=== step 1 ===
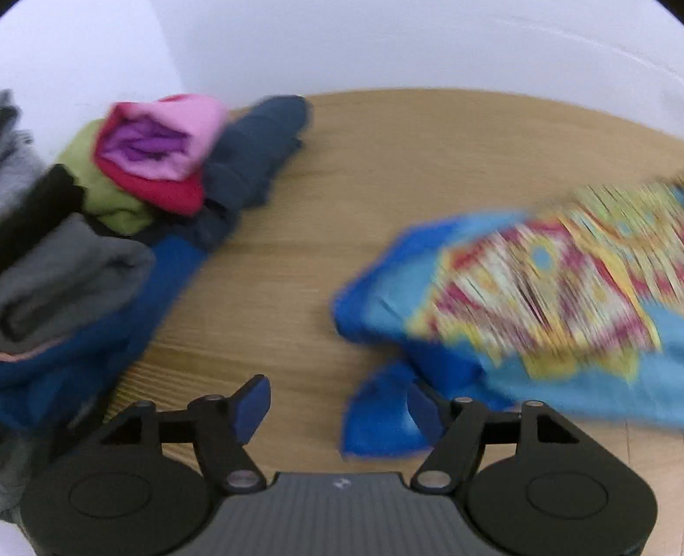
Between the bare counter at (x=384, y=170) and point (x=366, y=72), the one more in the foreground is the bare counter at (x=384, y=170).
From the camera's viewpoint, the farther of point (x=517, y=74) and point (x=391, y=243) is point (x=517, y=74).
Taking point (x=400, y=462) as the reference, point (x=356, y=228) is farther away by 14.7 centimetres.
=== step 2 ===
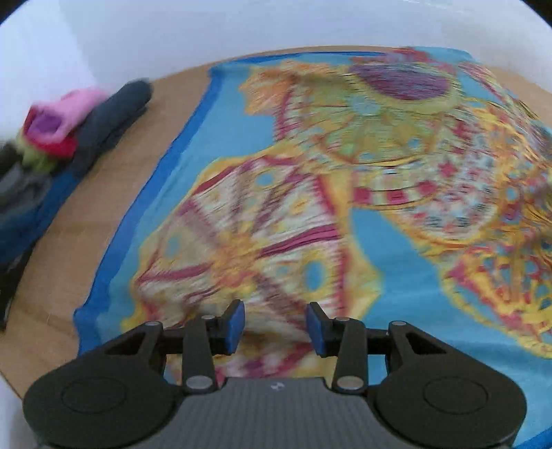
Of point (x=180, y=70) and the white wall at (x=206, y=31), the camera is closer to the white wall at (x=206, y=31).
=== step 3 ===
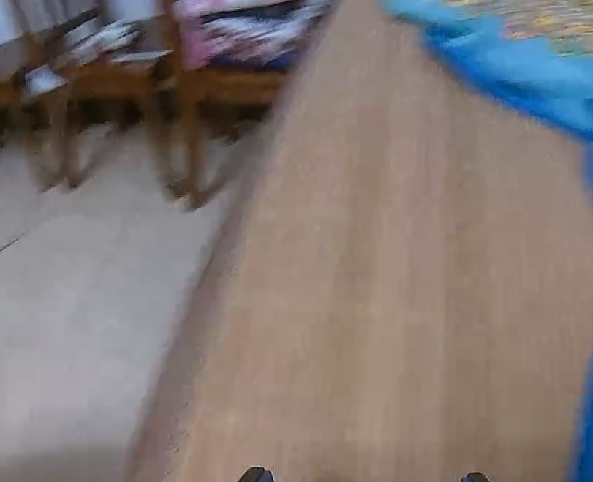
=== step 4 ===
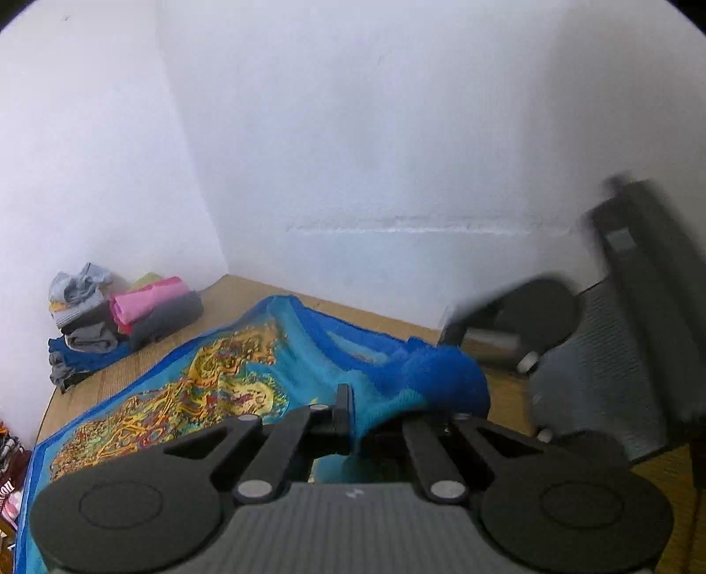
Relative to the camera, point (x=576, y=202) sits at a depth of 26.3 centimetres.
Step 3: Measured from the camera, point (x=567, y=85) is 38.2 centimetres away.
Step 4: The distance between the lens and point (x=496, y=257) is 37.8 centimetres.
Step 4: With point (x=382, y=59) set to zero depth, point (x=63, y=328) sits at 44.6 centimetres.
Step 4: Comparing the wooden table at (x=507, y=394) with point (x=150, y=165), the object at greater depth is point (x=150, y=165).
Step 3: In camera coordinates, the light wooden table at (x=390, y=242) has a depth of 28.2 centimetres.
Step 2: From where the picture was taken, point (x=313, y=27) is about 46.5 centimetres away.
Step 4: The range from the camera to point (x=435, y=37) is 26.0 centimetres.
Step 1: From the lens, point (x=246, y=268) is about 31.8 centimetres away.
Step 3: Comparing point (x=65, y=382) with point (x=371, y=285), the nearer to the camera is point (x=371, y=285).
